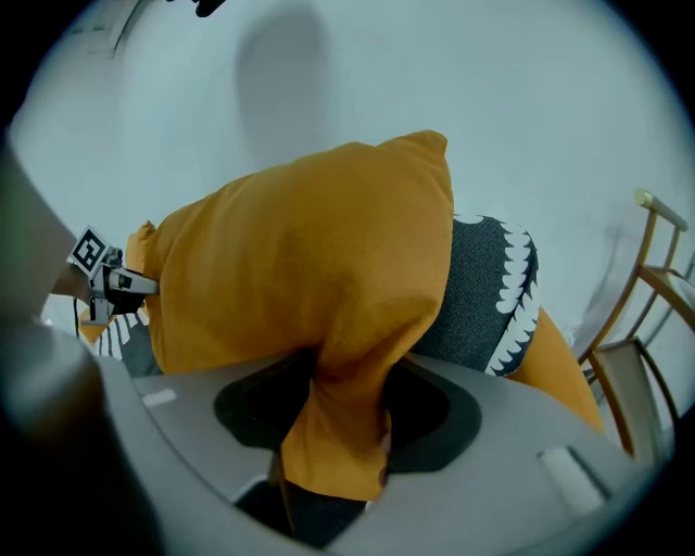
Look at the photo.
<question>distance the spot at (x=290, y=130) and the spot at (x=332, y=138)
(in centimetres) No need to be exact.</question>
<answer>8</answer>
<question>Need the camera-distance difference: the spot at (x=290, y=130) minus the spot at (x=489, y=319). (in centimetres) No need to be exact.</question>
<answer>3</answer>
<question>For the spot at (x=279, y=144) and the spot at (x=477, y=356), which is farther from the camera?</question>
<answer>spot at (x=279, y=144)</answer>
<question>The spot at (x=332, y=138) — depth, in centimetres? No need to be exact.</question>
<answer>20</answer>
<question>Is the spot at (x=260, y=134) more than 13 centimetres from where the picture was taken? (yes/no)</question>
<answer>Yes.</answer>
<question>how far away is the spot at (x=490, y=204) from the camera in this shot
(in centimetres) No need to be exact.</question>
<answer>18</answer>
